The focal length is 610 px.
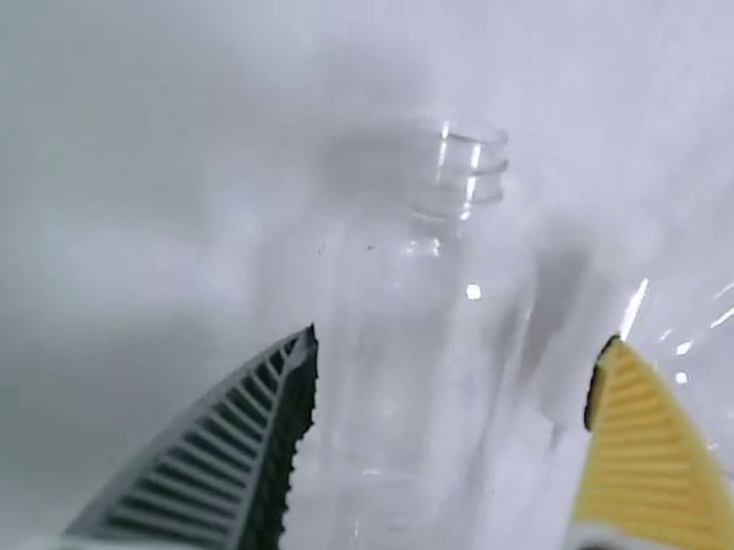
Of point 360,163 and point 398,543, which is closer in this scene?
point 360,163

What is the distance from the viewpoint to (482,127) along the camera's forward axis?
0.447ft

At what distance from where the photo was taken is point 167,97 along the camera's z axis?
133mm

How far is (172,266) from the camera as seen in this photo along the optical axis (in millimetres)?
150

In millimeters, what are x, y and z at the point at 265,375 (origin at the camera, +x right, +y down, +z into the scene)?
(-19, 19, 114)

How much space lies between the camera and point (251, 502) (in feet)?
0.28

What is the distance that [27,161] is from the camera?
138mm

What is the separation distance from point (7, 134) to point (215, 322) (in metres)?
0.06

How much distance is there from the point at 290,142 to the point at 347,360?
0.06 m

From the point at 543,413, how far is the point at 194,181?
0.11 m

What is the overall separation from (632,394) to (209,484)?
73mm

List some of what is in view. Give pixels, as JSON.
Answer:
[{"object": "clear uncapped bottle", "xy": [422, 392]}]

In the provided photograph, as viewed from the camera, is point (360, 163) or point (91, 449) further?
point (91, 449)

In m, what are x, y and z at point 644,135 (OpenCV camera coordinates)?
(0.063, -0.032, 0.137)

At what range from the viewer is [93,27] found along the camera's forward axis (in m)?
0.13

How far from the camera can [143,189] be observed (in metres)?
0.14

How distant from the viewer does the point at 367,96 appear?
0.13 metres

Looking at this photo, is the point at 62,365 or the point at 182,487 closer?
the point at 182,487
